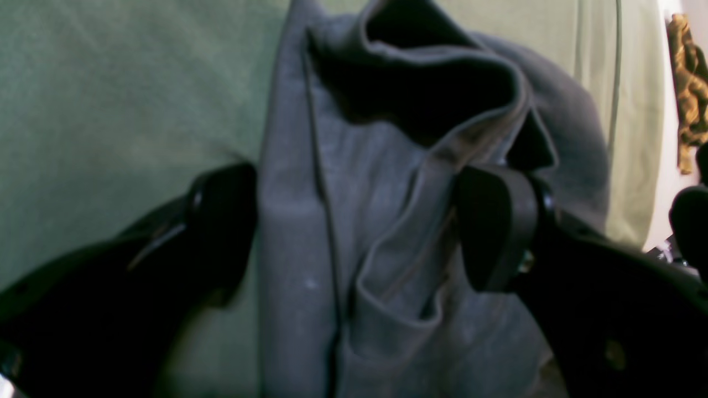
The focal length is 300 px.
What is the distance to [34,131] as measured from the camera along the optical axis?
0.072 meters

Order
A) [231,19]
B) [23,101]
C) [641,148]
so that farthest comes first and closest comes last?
[641,148], [231,19], [23,101]

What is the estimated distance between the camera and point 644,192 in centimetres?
44.2

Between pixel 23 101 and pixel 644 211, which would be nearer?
pixel 23 101

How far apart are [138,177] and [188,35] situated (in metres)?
0.045

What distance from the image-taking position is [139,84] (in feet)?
0.277

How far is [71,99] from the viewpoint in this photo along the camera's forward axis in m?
0.076

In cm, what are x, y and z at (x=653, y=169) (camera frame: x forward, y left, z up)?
(45.7, -45.4, 5.1)

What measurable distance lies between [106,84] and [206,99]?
0.081 feet

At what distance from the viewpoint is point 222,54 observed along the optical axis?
9.5cm

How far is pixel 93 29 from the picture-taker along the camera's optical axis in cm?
7.7

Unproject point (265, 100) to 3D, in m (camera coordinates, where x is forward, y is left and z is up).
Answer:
(0.093, 0.029, 0.031)

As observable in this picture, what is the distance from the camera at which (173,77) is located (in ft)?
0.291

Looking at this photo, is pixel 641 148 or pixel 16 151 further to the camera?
pixel 641 148

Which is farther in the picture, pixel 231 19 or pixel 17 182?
pixel 231 19

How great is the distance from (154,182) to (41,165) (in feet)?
0.080

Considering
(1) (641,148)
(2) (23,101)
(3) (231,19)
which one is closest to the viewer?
(2) (23,101)

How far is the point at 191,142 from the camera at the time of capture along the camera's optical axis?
9.3cm

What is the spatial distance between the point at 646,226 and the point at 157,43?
2.103ft

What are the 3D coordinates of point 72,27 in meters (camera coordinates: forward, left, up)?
(0.075, 0.073, 0.045)

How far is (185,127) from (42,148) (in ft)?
0.108

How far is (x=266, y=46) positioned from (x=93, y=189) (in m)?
0.066

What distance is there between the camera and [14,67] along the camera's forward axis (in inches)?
2.70
